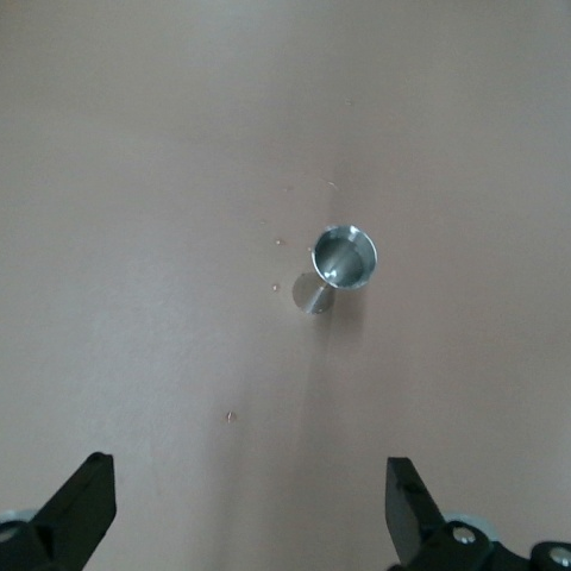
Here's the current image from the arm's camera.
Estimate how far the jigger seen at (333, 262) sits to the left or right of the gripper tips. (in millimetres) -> 53 millimetres right
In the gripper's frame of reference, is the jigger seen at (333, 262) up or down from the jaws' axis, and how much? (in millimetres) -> 66 millimetres up
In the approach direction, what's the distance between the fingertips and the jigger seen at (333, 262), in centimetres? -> around 22.0 centimetres
